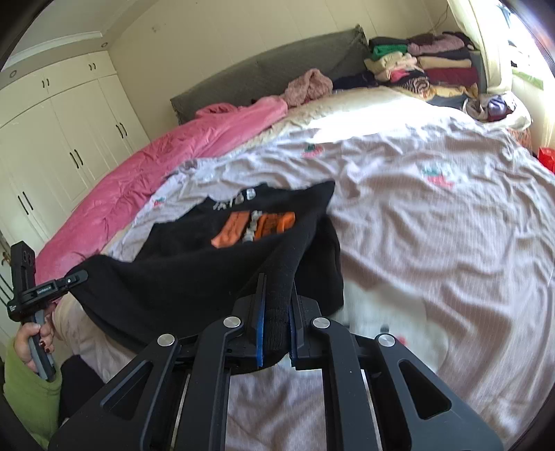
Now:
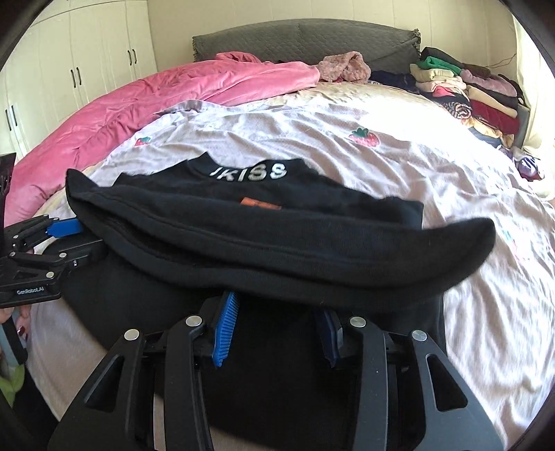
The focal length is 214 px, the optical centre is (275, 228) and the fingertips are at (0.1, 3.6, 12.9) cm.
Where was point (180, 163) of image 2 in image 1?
[193, 208]
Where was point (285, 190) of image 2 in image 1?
[255, 203]
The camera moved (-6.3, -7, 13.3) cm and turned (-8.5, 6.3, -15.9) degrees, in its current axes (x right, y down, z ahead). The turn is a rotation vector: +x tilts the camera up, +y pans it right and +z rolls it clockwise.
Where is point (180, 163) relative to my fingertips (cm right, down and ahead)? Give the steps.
In image 1: (193, 208)
Lens distortion: too large to triangulate
Estimated depth ≈ 26.9 cm
Right of the camera ≈ -13.4 cm
Down from the camera ≈ -9.1 cm
From the fingertips = (right, down, depth) − fingertips = (-13.4, -9.1, 26.9) − (0.1, 3.6, 12.9) = (-13.5, -12.7, 14.0) cm
Would the fingertips close on that exact spot? no
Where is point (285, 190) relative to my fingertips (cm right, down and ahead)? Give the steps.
In image 1: (255, 203)
Lens distortion: small
Without the rotation = (255, 203) rotated by (8.5, -6.3, 15.9) degrees = (243, 162)
Parallax in x = 243 − 285 = -42 px
Pixels from centre = 243 − 275 = -32 px
Depth = (focal length × move right − pixels from centre × move ahead) / parallax = (214 × (-6.3) − (-32) × 13.3) / (-42) = (-1348.2 − (-425.6)) / (-42) = -922.6 / (-42) = 22.0 cm
Right of the camera = (x − centre x) × depth / focal length = (285 − 275) × 22.0 / 214 = 1.0 cm
Down from the camera = (y − centre y) × depth / focal length = (190 − 228) × 22.0 / 214 = -3.9 cm
From the fingertips = (right, down, depth) − fingertips = (1.0, -3.9, 22.0) − (0.1, 3.6, 12.9) = (0.9, -7.5, 9.1) cm
Would the fingertips close on that exact spot? no
